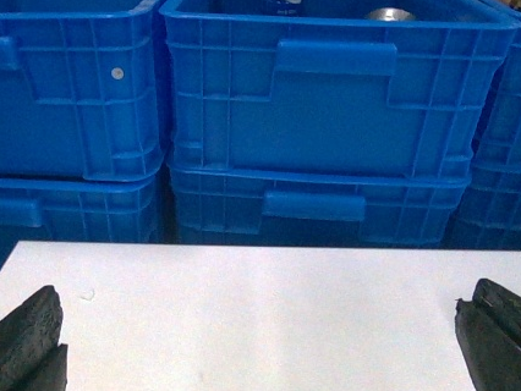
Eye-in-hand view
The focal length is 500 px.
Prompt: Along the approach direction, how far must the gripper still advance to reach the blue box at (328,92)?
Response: ~14.2 inches

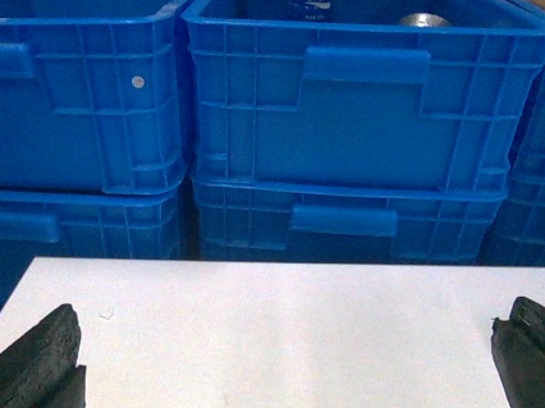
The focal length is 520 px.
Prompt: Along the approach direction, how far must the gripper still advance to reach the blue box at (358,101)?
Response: ~14.2 inches

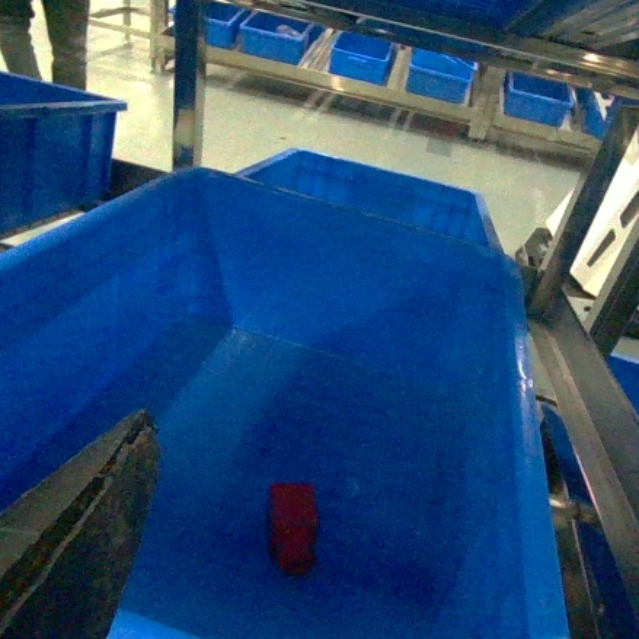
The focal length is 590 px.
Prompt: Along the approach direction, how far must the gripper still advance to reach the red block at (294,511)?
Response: ~7.6 inches

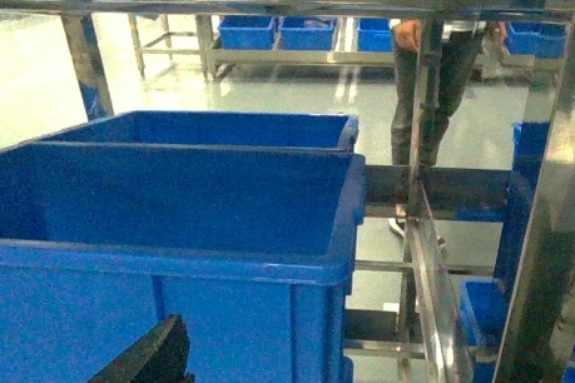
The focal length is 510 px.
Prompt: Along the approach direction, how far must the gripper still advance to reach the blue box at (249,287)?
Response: ~8.2 inches

